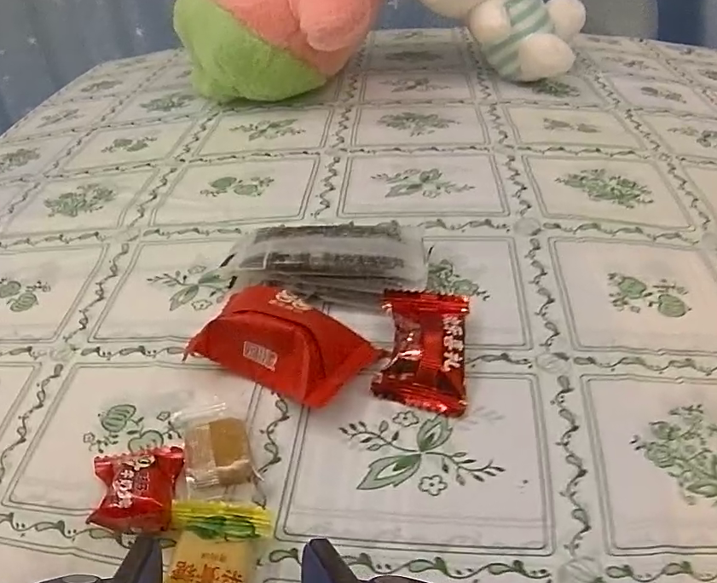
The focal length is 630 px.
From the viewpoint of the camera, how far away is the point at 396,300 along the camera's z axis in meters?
0.243

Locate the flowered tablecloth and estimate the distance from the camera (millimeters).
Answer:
[488, 204], 319 millimeters

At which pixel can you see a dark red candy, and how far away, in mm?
(428, 353), 219 mm

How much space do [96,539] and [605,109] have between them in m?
0.418

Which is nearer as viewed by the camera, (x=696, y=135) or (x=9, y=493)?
(x=9, y=493)

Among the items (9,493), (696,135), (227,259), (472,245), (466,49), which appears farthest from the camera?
(466,49)

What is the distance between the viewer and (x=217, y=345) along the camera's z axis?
0.227 metres

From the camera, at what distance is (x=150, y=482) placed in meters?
0.179

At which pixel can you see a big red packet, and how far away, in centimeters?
(287, 353), 21.9 centimeters

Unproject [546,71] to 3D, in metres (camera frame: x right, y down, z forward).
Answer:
(0.143, -0.164, 0.442)

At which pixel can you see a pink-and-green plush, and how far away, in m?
(274, 8), 0.393 m

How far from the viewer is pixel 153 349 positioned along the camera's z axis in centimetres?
25.0

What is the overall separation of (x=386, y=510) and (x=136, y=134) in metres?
0.359

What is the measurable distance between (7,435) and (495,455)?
18.0 centimetres

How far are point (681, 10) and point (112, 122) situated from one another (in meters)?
0.646

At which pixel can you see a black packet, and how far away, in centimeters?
(334, 255), 26.1 centimeters

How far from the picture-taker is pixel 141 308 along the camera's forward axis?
0.896 feet

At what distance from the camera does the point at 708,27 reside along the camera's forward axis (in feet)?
2.120

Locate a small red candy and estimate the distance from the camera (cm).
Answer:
[135, 489], 17.7 cm

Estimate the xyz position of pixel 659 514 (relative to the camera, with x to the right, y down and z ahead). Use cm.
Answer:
(9.7, 6.3, 17.5)

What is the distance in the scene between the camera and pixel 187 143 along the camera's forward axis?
41.6 centimetres

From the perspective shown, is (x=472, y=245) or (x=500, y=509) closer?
(x=500, y=509)

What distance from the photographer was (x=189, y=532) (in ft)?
0.550
